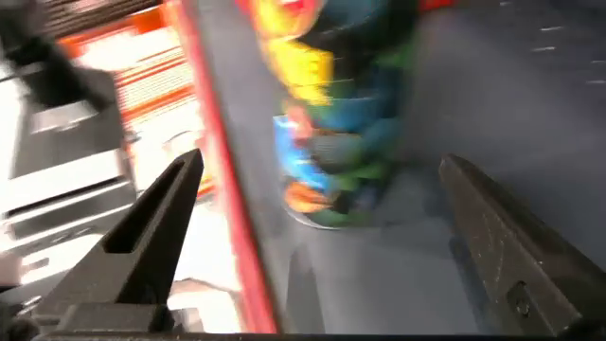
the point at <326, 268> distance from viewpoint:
0.210 m
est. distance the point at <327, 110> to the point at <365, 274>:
0.125 m
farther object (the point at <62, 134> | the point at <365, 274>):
the point at <62, 134>
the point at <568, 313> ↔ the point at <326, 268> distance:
0.156 m
